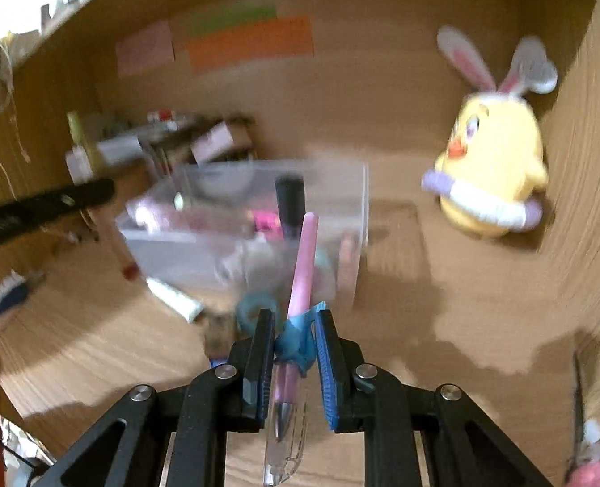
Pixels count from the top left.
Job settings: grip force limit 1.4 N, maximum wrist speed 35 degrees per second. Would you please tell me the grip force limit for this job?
The grip force limit is 1.4 N.
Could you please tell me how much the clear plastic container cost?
Sorry, the photo can't show that.
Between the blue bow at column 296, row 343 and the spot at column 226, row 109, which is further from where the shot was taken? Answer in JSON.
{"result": "spot at column 226, row 109"}
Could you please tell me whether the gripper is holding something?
Yes, it is.
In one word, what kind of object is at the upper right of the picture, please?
Toy
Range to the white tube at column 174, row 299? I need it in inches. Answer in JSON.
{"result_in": 9.8}
